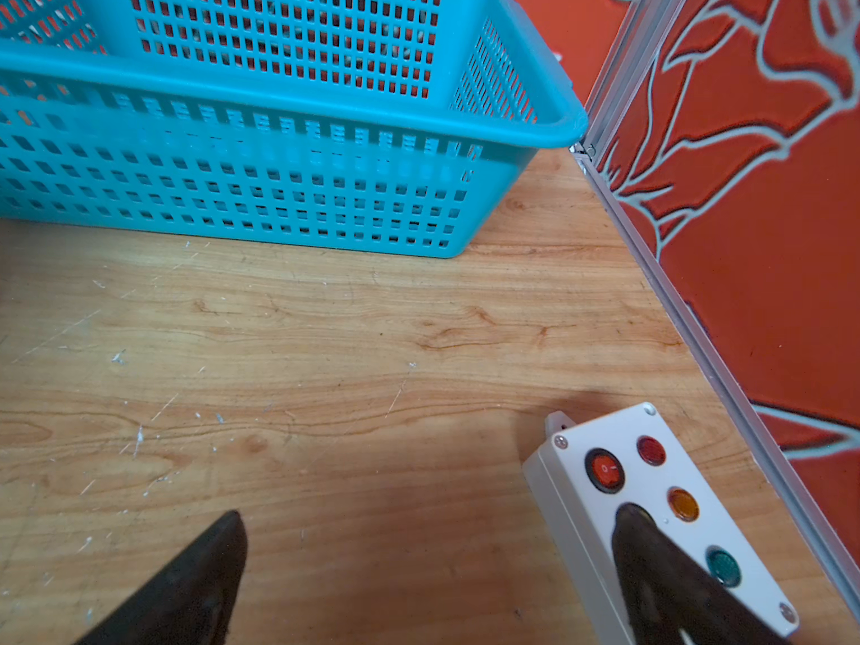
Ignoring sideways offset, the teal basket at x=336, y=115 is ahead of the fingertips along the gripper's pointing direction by 10.7 centimeters.
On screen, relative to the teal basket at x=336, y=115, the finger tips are lower.
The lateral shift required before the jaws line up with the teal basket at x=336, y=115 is 4.0 centimeters left.
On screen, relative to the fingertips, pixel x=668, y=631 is lower.
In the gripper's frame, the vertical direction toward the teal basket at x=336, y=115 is up.
